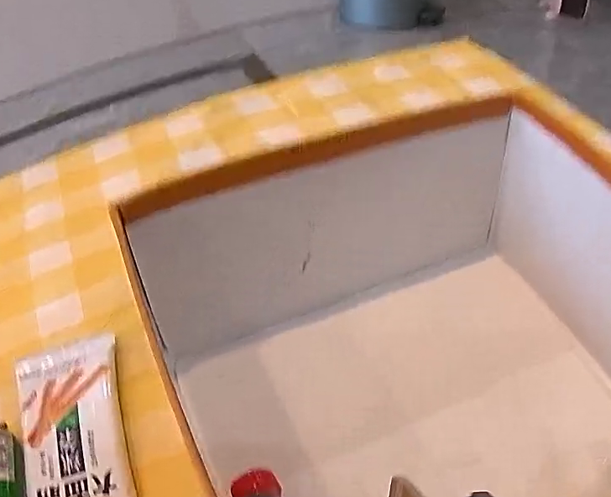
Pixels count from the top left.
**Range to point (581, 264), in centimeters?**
approx. 30.2 centimeters

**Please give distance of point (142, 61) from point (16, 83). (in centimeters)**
approx. 32.6 centimeters

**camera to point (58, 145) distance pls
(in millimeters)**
approx. 1263 millimeters

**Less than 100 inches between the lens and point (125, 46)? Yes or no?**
yes

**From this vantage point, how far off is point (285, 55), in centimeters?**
approx. 145.8 centimeters

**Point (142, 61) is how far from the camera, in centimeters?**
approx. 150.7 centimeters

